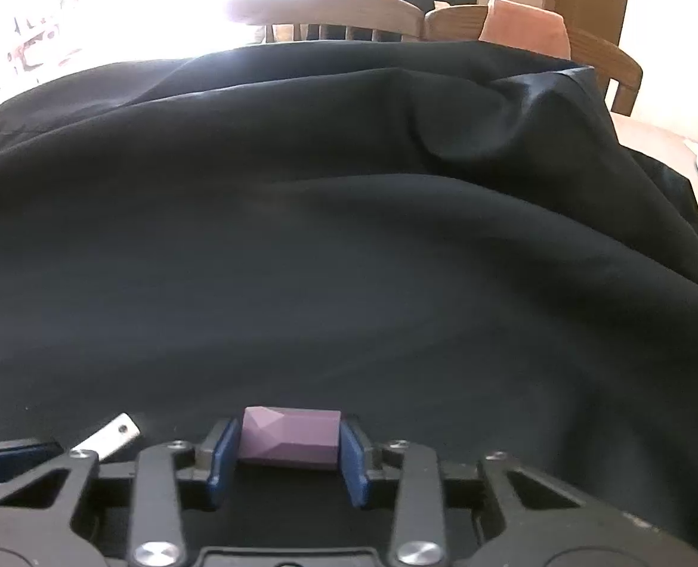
1. From the camera, how far is the spot at pixel (473, 501)? Give it in centimeters.
around 8.5 cm
2. whats closer to the camera the spot at pixel (303, 343) or the spot at pixel (314, 105)
the spot at pixel (303, 343)
3. Is the spot at pixel (172, 107) nearer the camera than the spot at pixel (331, 340), or is it the reverse?
the spot at pixel (331, 340)
4. What depth does the camera see the spot at pixel (590, 324) at? Give it in centimeters.
around 19.2 cm
5. Let me check the distance from the spot at pixel (399, 427) to the spot at pixel (473, 501). Give it in centimeters.
around 8.7 cm
6. please estimate depth for the spot at pixel (399, 427)
Give it in centimeters.
around 17.1 cm
